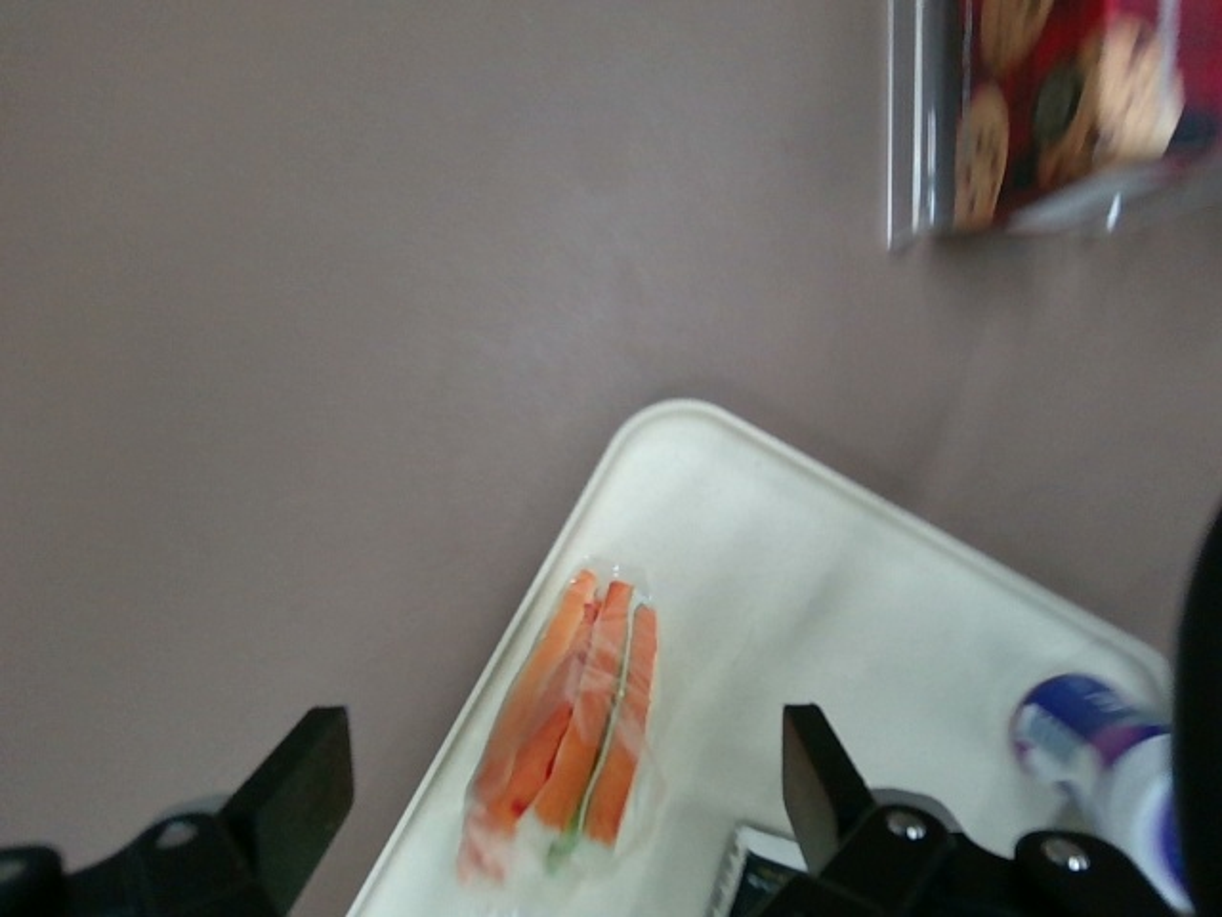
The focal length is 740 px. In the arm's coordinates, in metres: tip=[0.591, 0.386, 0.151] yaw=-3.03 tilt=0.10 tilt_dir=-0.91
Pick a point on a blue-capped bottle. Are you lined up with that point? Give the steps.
Blue-capped bottle: pixel (1083, 740)
Spot straight below the gripper: (619, 568)
Gap right in the picture ≈ 0.175 m
Gap up in the picture ≈ -0.062 m
Picture right, in the arm's axes = (cos(yaw), sin(yaw)) = (cos(-3.03), sin(-3.03)) = (-0.994, -0.111)
Picture up, in the arm's axes = (-sin(yaw), cos(yaw)) = (0.111, -0.994)
Move = gap right · picture right + gap up · picture up = 0.175 · (-0.994, -0.111) + (-0.062) · (0.111, -0.994) = (-0.181, 0.042) m
Goal = tip + move = (0.591, 0.386) + (-0.181, 0.042) = (0.410, 0.428) m
Distance to move = √((-0.181)² + 0.042²) = 0.186 m
Lined up (within 0.02 m)? 0.186 ≥ 0.02, so no
